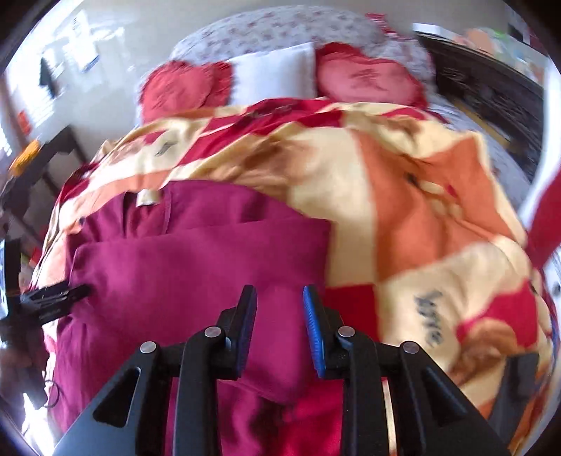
is pixel [333, 53] more distant from the lens than pixel [372, 226]
(yes/no)
Yes.
what is distance of pixel [315, 384] to the camera
13.6 cm or so.
How far does the camera sit from pixel [177, 103]?
Around 56.8 cm.
What's the range from the camera to pixel [378, 119]?
Looks like 34.6 cm.
how far is pixel [333, 53] from pixel [378, 119] in real life
Estimated: 49.6 cm.
need distance pixel [238, 132] to pixel [372, 226]
My estimate is 26.4 cm.
How do pixel [405, 323] and pixel [238, 132] compare, which is closer to the camera?
Pixel [405, 323] is nearer the lens.
How far is pixel [315, 384] to pixel [405, 323]?
roughly 9.8 cm
